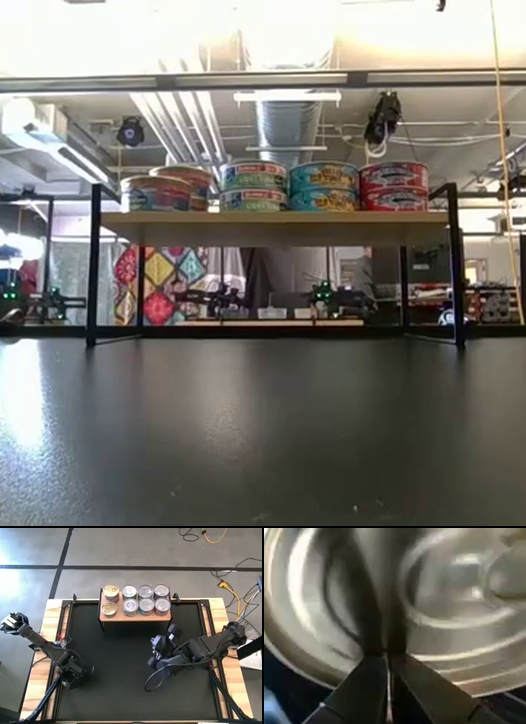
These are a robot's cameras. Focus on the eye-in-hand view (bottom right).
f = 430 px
### Estimate the real-world distance between the spot at pixel x=321, y=570 and the spot at pixel x=331, y=531. Report lengths in m. Round it.
~0.01 meters

### please estimate depth for the spot at pixel x=331, y=531
Report lengths in m. Round it.
Depth: 0.09 meters.

### How far into the scene is the spot at pixel x=423, y=685, counting from the camera? Report lengths in m. Round it.
Estimated at 0.09 meters.

### What's the distance from my viewpoint to the spot at pixel x=351, y=687? Report lengths in m. Round it.
Its depth is about 0.08 meters.

### Has the spot at pixel x=463, y=632 got more than 0.064 meters of space between it and the camera?
yes

### If I drew a straight line from the spot at pixel x=371, y=668 to the spot at pixel x=463, y=632, how long would it be? Report lengths in m. Round it.
Best guess: 0.03 meters.

### Camera distance of the spot at pixel x=371, y=668? Report lengths in m. Round it.
0.09 meters from the camera.

### Is the gap between the camera and the spot at pixel x=321, y=570 smaller than 0.07 meters?
no

